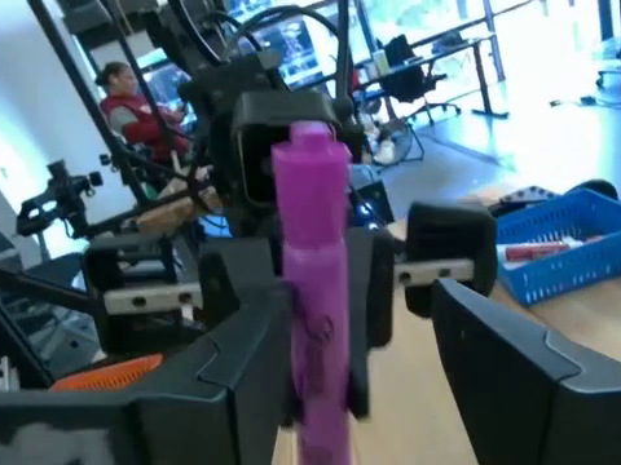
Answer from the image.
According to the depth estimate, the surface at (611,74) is 3.47 m from the camera.
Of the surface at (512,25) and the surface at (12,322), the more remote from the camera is the surface at (512,25).
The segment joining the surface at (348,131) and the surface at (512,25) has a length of 4.77 m.
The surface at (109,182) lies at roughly 2.12 m from the camera.
